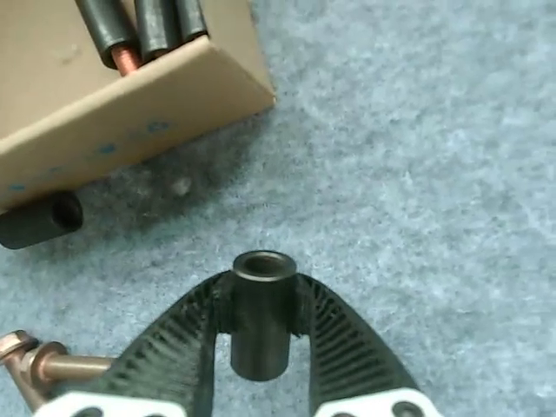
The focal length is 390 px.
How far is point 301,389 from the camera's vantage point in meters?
0.145

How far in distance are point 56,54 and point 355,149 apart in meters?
0.151

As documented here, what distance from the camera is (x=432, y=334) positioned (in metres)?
0.132

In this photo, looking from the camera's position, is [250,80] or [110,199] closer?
[250,80]

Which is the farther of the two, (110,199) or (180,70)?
(110,199)

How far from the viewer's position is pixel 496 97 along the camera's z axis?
12.8 cm

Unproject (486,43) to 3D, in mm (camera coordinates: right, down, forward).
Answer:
(66, -55, 130)

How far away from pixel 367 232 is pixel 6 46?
0.202 meters

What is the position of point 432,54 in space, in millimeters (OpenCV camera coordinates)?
(50, -53, 135)

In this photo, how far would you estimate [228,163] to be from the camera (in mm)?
158

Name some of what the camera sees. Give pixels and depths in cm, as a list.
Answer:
- upright black sleeve (260,340): 11.1 cm
- loose black sleeve (39,220): 16.8 cm

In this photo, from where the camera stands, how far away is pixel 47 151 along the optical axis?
133 mm

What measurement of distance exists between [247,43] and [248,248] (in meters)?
0.075

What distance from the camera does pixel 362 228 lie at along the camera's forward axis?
0.459 ft

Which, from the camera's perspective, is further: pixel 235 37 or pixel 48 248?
pixel 48 248

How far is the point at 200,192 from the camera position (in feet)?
0.528

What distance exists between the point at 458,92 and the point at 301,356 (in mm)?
108

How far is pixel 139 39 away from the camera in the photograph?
158 mm
